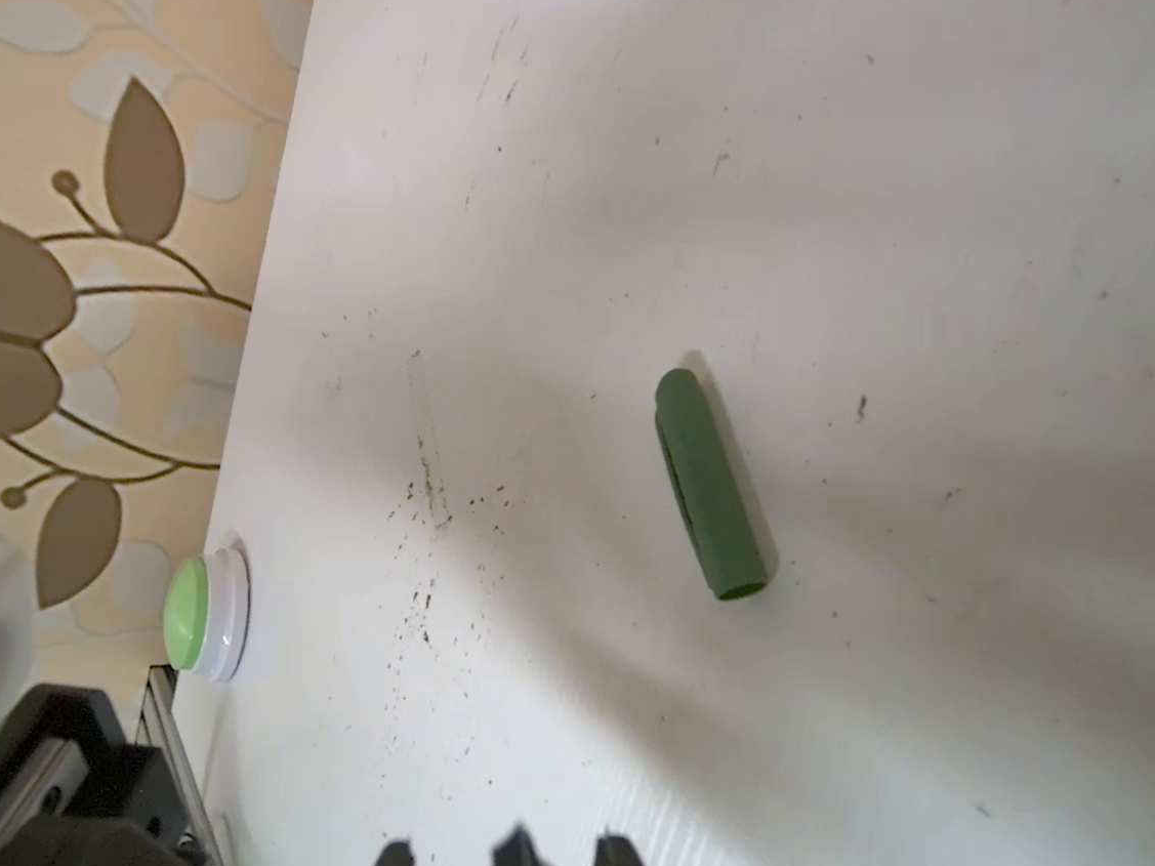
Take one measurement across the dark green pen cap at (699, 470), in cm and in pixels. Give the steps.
Physical span: about 5.9 cm
Edges: (667, 374), (742, 596)
Apparent span = sqrt((742 - 667)^2 + (596 - 374)^2) = 234 px
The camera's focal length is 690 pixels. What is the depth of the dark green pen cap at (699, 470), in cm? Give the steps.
Distance = focal length * physical span / apparent span = 690 * 5.9 / 234 = 17.4 cm
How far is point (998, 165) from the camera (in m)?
0.139
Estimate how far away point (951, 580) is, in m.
0.136
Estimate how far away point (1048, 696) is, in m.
0.122
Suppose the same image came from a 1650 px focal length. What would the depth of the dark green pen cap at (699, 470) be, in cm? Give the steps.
Distance = focal length * physical span / apparent span = 1650 * 5.9 / 234 = 41.6 cm
